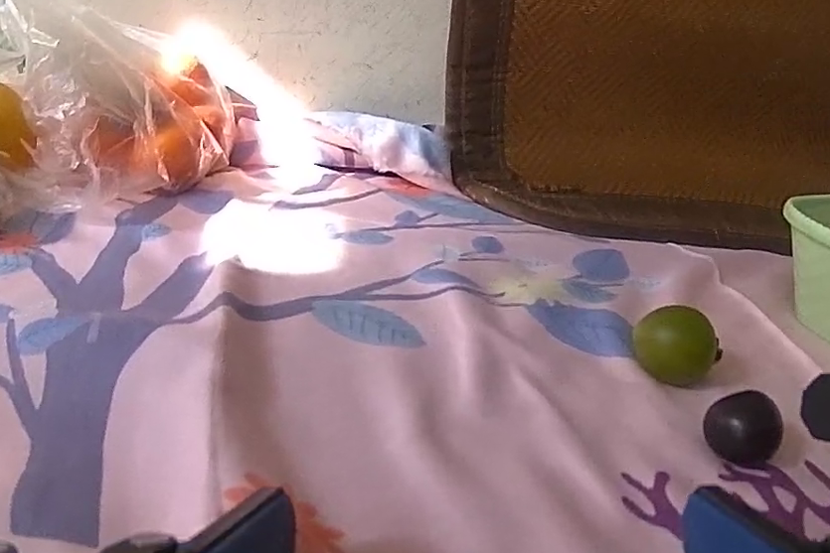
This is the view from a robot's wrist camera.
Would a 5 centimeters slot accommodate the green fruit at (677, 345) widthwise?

Yes

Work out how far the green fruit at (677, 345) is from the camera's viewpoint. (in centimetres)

25.8 centimeters

